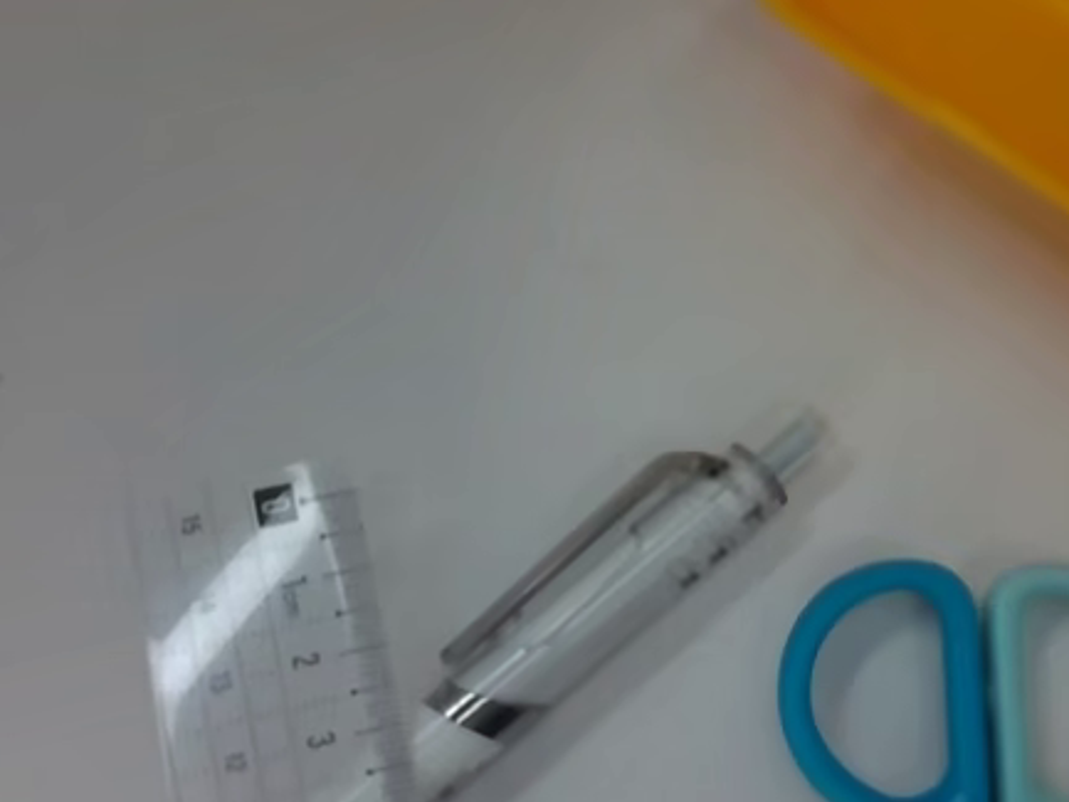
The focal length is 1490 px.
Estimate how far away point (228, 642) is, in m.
0.20
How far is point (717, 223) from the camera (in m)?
0.22
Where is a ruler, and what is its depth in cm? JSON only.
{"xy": [280, 709], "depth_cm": 19.2}
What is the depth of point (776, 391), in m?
0.21
